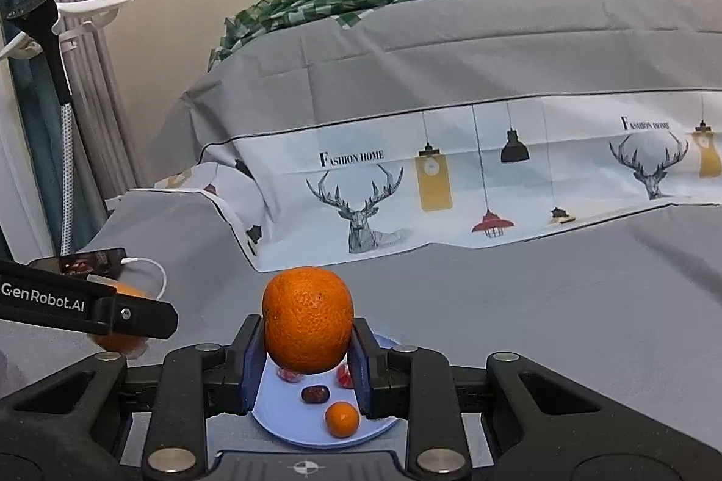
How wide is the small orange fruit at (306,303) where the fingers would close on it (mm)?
About 26 millimetres.

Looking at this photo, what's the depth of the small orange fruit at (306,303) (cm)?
The camera is 12.9 centimetres from the small orange fruit at (306,303).

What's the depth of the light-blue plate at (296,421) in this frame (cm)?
It's roughly 47.4 centimetres from the lens.

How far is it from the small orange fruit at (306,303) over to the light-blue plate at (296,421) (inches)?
15.7 inches or so.

